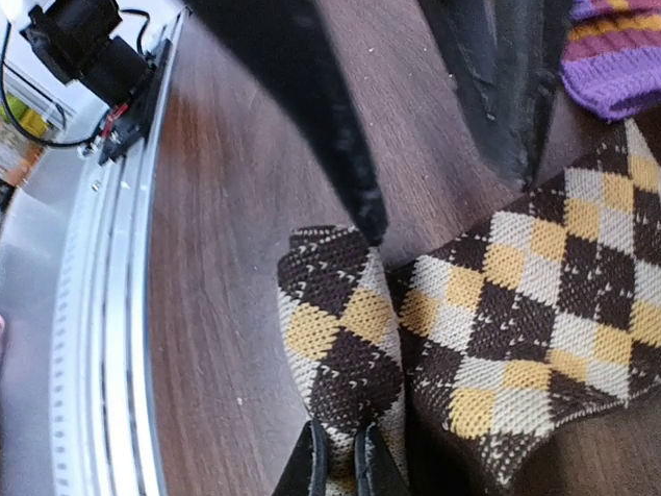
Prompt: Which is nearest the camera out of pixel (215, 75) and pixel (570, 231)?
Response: Pixel (570, 231).

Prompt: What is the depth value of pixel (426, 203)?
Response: 12.4 centimetres.

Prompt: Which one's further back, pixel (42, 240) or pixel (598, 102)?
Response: Pixel (42, 240).

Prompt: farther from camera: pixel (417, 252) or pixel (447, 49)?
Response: Pixel (417, 252).

